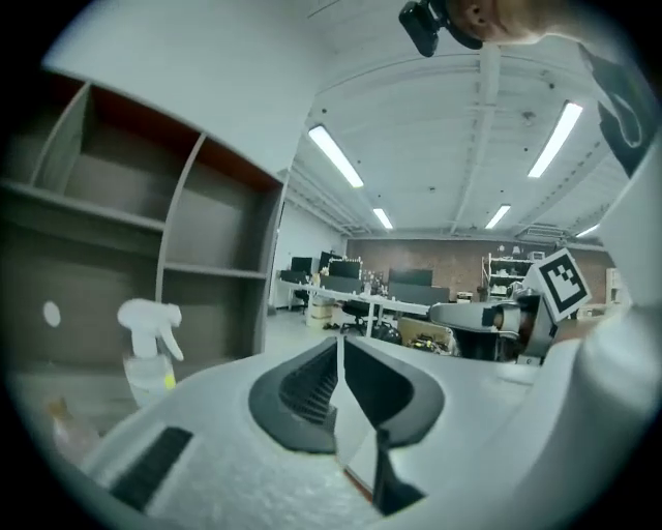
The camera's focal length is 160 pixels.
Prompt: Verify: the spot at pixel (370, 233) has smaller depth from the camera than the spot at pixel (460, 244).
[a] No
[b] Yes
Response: [a]

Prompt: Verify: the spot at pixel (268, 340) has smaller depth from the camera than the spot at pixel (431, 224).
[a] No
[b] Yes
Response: [b]

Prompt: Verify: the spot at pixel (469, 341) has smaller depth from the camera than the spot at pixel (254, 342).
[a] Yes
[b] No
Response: [a]

